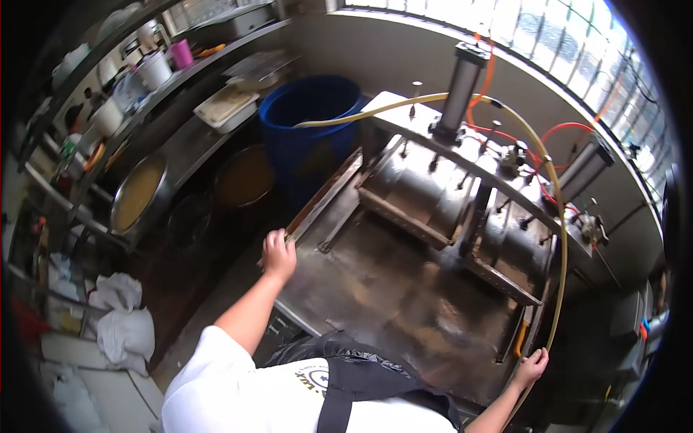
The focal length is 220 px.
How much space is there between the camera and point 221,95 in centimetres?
105.2

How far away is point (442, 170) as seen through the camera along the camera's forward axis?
0.732 metres

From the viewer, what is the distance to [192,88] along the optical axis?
4.068ft

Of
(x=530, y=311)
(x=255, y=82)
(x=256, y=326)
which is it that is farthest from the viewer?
(x=255, y=82)

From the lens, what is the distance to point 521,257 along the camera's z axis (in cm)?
57.3

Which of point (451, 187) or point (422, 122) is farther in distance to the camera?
point (451, 187)

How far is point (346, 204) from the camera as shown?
827 millimetres

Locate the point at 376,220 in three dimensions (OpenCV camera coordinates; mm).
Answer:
(125, 0, 795)

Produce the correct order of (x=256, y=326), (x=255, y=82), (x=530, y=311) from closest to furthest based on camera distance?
(x=256, y=326) → (x=530, y=311) → (x=255, y=82)

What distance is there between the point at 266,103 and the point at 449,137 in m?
0.873

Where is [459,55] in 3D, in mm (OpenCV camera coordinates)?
(268, -374, 344)

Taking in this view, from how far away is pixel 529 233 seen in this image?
598mm

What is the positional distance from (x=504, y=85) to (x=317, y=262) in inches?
56.85

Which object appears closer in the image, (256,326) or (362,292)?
(256,326)

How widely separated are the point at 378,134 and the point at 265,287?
0.728 m

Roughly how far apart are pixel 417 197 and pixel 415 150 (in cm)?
22.2

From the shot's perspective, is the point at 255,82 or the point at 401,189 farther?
the point at 255,82

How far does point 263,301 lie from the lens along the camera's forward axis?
18.28 inches

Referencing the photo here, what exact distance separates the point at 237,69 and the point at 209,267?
4.766ft

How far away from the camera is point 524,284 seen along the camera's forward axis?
51.6 centimetres

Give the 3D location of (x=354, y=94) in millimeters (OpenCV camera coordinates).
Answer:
(62, -610, 955)

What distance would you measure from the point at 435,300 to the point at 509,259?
292mm

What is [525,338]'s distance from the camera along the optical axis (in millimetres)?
526
